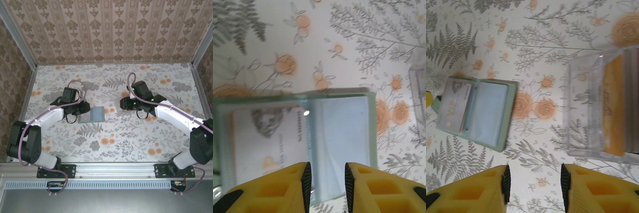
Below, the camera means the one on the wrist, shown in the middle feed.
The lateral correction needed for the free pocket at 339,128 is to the right.
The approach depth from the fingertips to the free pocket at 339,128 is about 7.0 cm.
